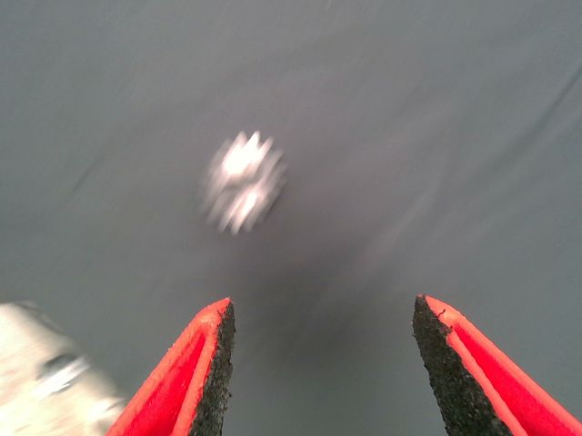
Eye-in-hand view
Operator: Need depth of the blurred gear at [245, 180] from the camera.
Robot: It's about 8.5 in away.
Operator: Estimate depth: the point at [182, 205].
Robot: I'd say 8.6 in.
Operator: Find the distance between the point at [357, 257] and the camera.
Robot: Approximately 9.2 in.
